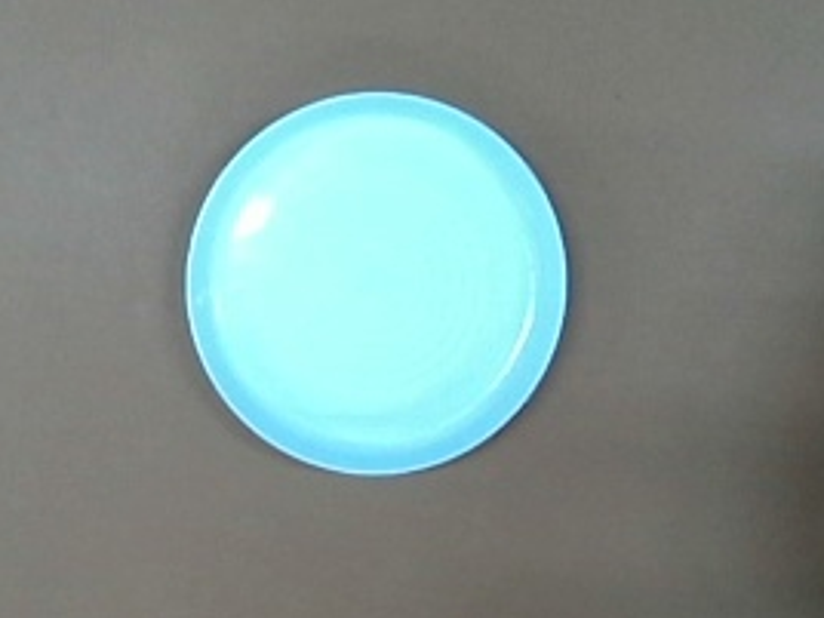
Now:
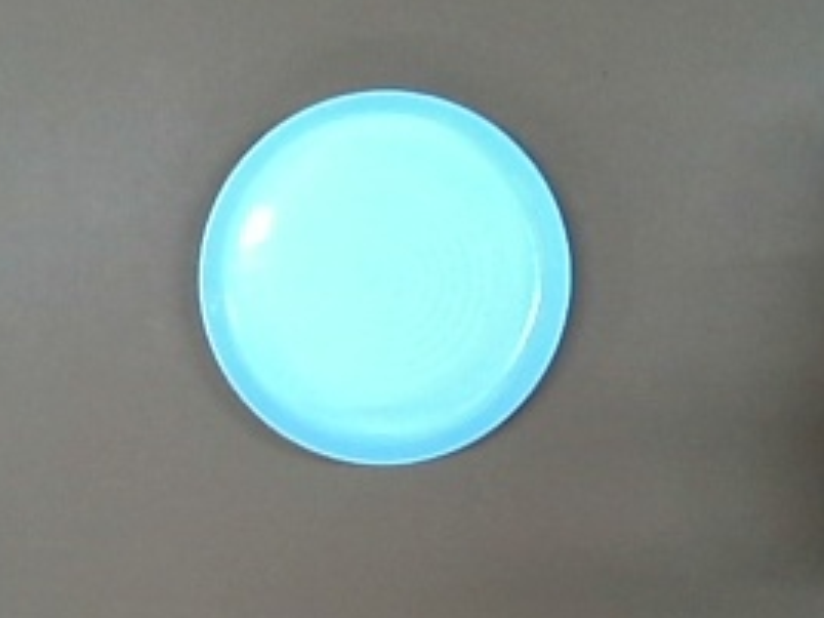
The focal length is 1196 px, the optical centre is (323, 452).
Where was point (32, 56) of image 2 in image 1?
[35, 27]
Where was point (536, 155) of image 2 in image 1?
[540, 171]
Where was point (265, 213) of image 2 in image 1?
[261, 208]
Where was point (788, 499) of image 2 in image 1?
[767, 542]
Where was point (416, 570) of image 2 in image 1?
[385, 583]
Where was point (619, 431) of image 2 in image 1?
[602, 460]
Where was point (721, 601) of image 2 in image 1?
out of view
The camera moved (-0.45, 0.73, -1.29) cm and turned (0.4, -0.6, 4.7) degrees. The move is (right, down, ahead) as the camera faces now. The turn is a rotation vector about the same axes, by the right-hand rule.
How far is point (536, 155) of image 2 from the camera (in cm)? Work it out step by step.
Match in image 1: (540, 171)
Lens distortion: small
With the camera's turn undone = (540, 171) rotated by (-0.4, 0.6, -4.7) degrees = (529, 162)
Parallax in x = 529 - 536 = -7 px, too small to triangulate
Depth ~ 60.5 cm
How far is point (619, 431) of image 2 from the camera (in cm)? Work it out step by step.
Match in image 1: (602, 460)
Lens distortion: small
With the camera's turn undone = (602, 460) rotated by (-0.4, 0.6, -4.7) degrees = (615, 445)
Parallax in y = 445 - 431 = 14 px
Pixels from centre = 445 - 452 = -7 px
Depth = (focal length * move down - pixels from centre * move ahead) / parallax = (1196 * 0.73 - (-7) * (-1.29)) / 14 = (873.08 - 9.03) / 14 = 864.05 / 14 = 61.7 cm
